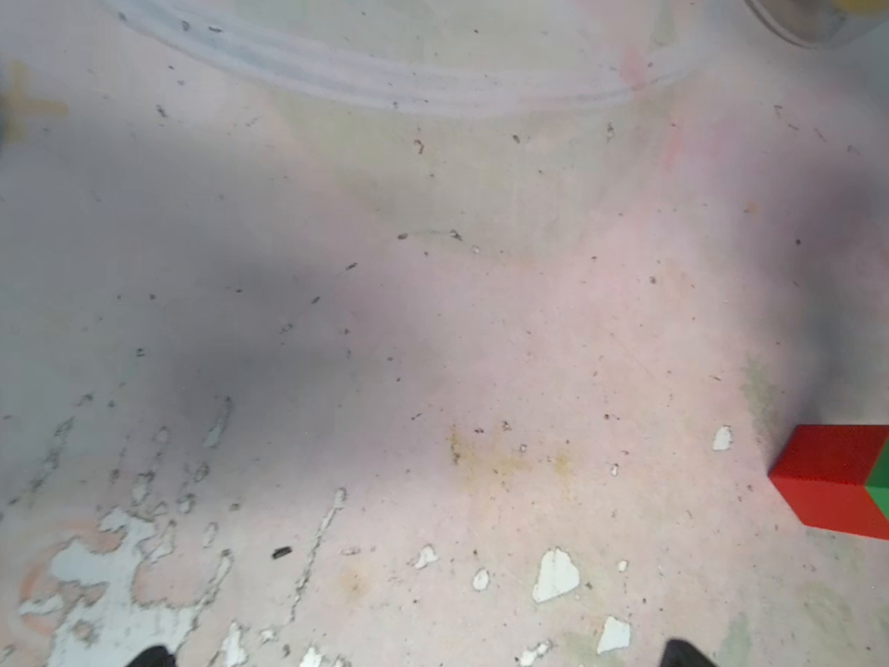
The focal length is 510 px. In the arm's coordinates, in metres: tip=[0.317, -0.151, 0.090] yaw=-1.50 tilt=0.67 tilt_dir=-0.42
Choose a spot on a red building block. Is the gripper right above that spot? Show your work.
Red building block: at (827, 459)
Spot straight below the gripper: (332, 550)
Error right in the picture ≈ 0.206 m
Error up in the picture ≈ 0.024 m
Picture right, in the arm's axes = (cos(yaw), sin(yaw)) = (cos(-1.50), sin(-1.50)) = (0.071, -0.997)
Picture up, in the arm's axes = (-sin(yaw), cos(yaw)) = (0.997, 0.071)
Move = error right × picture right + error up × picture up = 0.206 × (0.071, -0.997) + 0.024 × (0.997, 0.071) = (0.039, -0.204) m
Goal = tip + move = (0.317, -0.151) + (0.039, -0.204) = (0.356, -0.355) m
Length of the move = √(0.039² + (-0.204)²) = 0.208 m
Lined up (within 0.02 m)? 0.208 ≥ 0.02, so no
